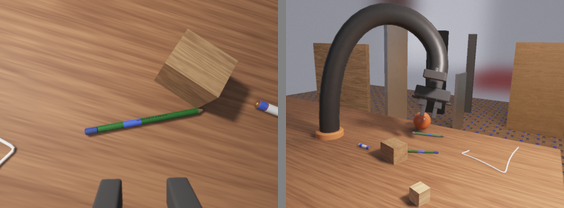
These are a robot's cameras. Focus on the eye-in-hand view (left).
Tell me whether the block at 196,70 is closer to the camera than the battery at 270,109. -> yes
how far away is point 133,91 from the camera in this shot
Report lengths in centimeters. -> The camera is 22.5 centimeters from point 133,91.
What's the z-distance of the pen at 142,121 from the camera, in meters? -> It's roughly 0.210 meters from the lens.
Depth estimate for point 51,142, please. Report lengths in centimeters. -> Roughly 19.8 centimeters from the viewpoint.
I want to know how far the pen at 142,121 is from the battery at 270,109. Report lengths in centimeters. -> That's roughly 15.6 centimeters.
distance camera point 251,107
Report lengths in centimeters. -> That's 24.3 centimeters.
